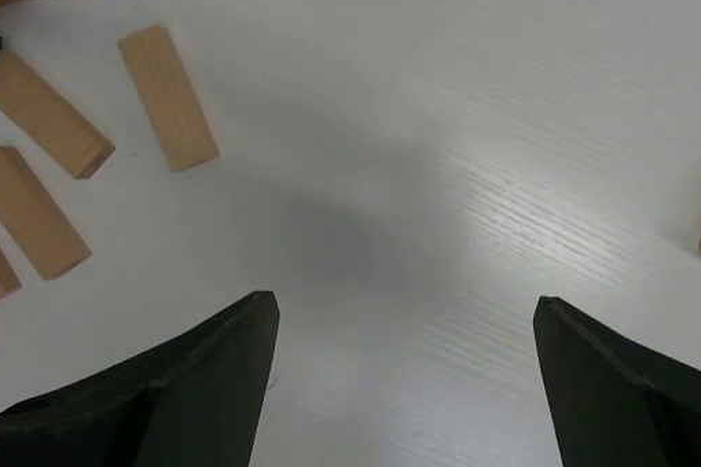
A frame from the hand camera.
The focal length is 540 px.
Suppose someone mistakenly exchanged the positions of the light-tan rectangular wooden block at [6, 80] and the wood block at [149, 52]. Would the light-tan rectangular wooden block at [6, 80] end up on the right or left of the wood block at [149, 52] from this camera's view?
right
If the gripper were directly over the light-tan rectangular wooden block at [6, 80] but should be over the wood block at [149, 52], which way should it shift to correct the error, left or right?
right
